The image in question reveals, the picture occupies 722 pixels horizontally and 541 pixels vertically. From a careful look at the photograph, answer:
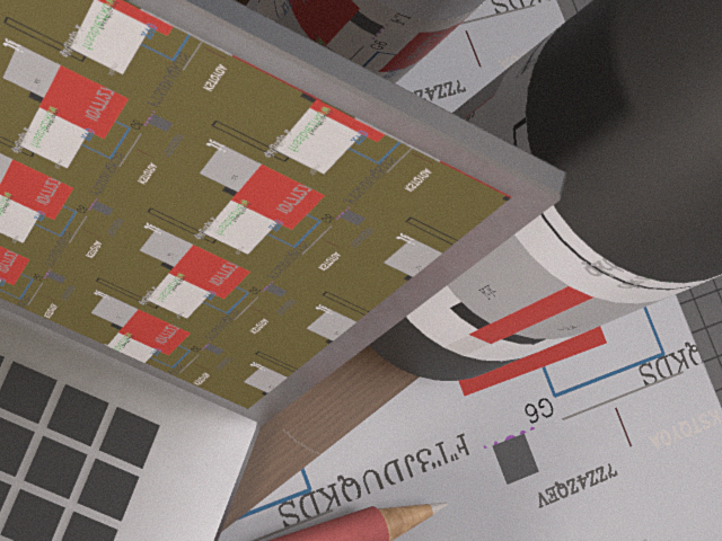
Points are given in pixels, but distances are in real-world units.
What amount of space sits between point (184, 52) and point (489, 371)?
25.2 centimetres

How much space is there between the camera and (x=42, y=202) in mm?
431

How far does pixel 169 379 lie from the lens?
0.517 m

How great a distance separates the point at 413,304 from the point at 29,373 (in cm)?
14.9

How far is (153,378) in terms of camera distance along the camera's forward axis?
51.8 centimetres

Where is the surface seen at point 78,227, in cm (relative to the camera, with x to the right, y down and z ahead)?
(-8.2, -1.3, 43.8)

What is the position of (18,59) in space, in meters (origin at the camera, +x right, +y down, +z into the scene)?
(-0.084, -0.052, 0.371)

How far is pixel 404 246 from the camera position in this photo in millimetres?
397

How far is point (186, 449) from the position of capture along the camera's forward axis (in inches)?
20.32

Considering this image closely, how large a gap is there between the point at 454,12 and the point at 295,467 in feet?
0.574

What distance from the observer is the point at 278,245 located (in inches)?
16.34

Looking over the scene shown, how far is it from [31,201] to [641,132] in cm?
17.4

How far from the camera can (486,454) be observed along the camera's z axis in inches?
22.56

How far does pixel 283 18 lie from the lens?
1.687 feet

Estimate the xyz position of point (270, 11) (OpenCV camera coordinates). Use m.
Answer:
(-0.031, -0.090, 0.523)

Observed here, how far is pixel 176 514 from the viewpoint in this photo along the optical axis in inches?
20.05
